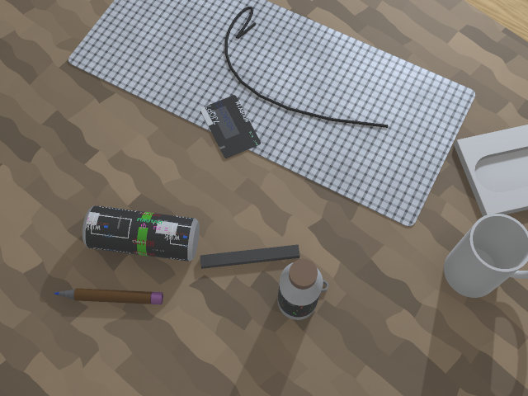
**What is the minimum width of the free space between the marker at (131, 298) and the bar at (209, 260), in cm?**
Roughly 6 centimeters.

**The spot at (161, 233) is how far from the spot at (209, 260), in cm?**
Roughly 7 centimeters.

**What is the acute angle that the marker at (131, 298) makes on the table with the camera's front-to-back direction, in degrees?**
Roughly 89°.

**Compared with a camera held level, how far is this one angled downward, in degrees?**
Roughly 67°.

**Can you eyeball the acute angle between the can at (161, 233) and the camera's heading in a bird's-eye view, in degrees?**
Roughly 84°.

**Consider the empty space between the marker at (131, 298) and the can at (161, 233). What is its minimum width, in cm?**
Roughly 4 centimeters.

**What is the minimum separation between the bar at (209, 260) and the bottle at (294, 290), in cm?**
Roughly 3 centimeters.

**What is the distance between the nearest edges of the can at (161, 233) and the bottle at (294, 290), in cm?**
Roughly 11 centimeters.

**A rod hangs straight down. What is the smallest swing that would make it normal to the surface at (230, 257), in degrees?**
Roughly 0°.

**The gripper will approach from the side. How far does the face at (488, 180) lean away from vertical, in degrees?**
Roughly 90°.

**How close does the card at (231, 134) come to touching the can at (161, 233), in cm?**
Roughly 11 centimeters.

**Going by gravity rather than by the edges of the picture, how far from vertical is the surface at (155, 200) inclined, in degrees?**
Roughly 90°.

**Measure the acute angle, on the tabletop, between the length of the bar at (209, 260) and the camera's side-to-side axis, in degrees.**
Roughly 7°.

